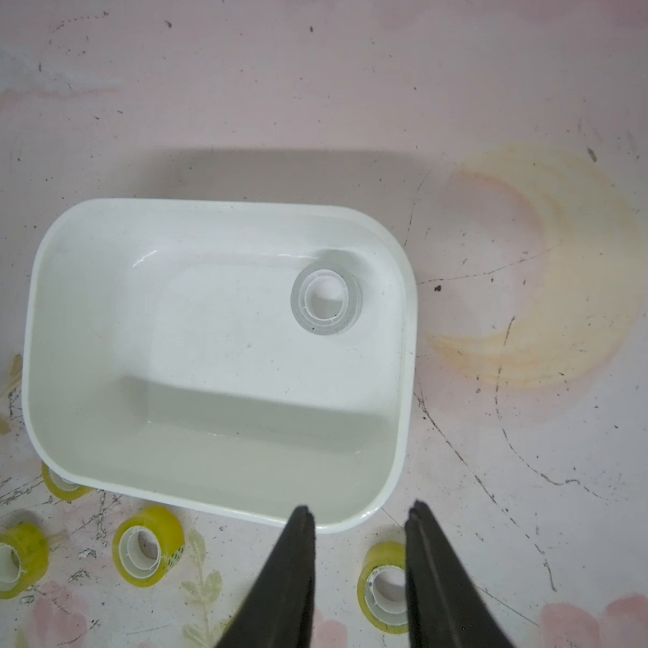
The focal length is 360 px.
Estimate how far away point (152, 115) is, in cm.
29.4
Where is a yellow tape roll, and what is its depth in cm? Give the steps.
Location: (150, 536)
Opposite edges: (124, 522), (170, 568)
Span in the image = √((170 - 124)² + (568 - 522)²) = 65 px
Real span ≈ 4.7 cm
Distance = focal length × real span / span in the image = 360 × 4.7 / 65 = 26.0 cm
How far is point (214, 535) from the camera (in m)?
0.28
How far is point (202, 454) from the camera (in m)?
0.27
